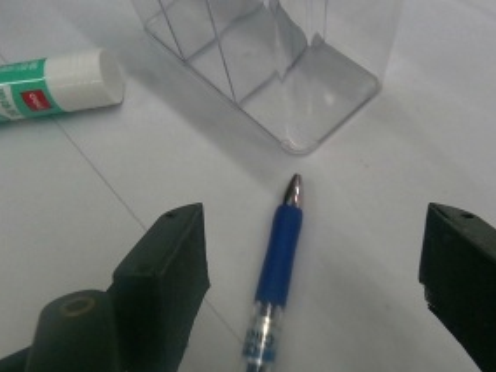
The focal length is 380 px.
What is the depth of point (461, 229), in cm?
8.3
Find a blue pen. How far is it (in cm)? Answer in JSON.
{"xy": [278, 262], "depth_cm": 14.3}
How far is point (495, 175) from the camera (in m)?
0.159
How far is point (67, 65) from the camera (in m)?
0.169
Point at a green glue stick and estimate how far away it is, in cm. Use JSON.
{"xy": [16, 93], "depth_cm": 17.0}
